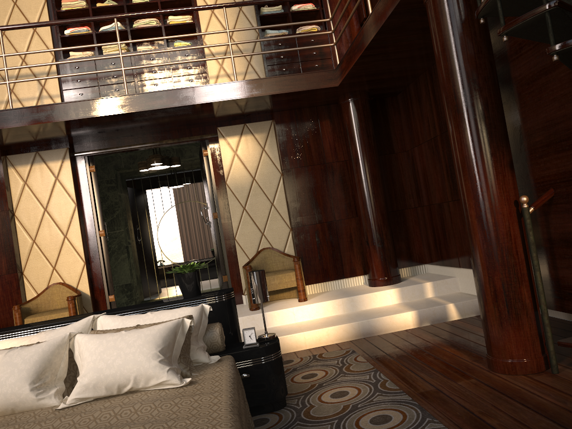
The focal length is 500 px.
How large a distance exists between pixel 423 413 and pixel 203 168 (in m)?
3.97

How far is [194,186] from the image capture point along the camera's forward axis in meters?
7.01

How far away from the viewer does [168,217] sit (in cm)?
694

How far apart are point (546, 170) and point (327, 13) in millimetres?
3537

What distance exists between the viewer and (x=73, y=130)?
15.1ft

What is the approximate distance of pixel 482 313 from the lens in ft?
9.11

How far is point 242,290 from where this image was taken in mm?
5144

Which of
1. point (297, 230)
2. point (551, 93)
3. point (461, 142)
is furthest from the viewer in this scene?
point (297, 230)

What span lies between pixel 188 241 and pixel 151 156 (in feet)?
5.47

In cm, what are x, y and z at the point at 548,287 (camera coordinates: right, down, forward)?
(147, 41, 278)

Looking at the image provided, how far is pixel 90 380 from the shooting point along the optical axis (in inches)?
80.7

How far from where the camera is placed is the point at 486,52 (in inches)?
106

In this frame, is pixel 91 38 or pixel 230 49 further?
pixel 91 38

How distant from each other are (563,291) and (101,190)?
5.56 m

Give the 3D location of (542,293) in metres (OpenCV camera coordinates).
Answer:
(1.33, 0.41, 2.58)

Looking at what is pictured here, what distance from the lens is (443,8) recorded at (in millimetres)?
2739

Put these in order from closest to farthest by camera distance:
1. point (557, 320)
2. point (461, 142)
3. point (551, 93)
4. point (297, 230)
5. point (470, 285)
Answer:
1. point (551, 93)
2. point (461, 142)
3. point (557, 320)
4. point (470, 285)
5. point (297, 230)

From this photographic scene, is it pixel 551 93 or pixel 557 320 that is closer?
pixel 551 93

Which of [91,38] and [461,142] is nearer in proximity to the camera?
[461,142]

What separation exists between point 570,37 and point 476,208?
0.95m

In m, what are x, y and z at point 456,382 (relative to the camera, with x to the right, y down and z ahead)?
(0.92, 0.91, 2.68)

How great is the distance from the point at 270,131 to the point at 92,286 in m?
2.43

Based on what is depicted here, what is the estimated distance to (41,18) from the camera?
16.4ft
